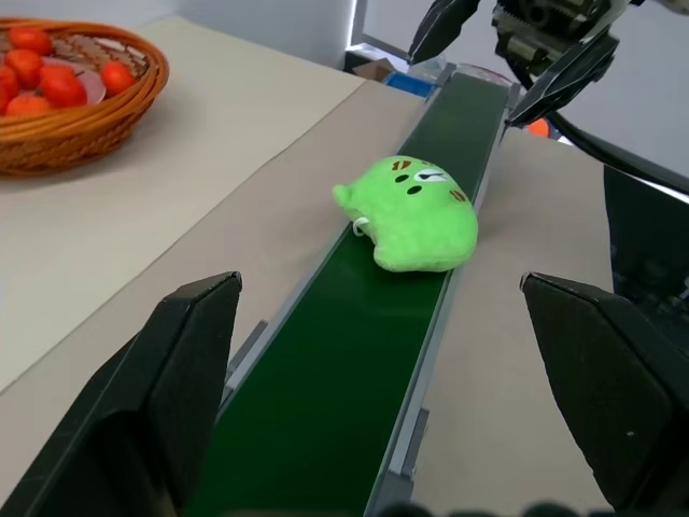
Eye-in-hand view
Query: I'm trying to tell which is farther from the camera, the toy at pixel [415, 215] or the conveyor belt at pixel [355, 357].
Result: The toy is further away.
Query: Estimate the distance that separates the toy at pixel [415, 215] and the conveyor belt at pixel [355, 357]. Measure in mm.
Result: Around 94 mm, point to point.
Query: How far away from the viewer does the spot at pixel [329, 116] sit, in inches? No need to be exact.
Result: Approximately 22 in.
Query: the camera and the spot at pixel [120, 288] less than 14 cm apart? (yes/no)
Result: no
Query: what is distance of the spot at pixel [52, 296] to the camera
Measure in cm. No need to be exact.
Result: That's 31 cm.
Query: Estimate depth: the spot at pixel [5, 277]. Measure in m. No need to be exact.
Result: Around 0.31 m.
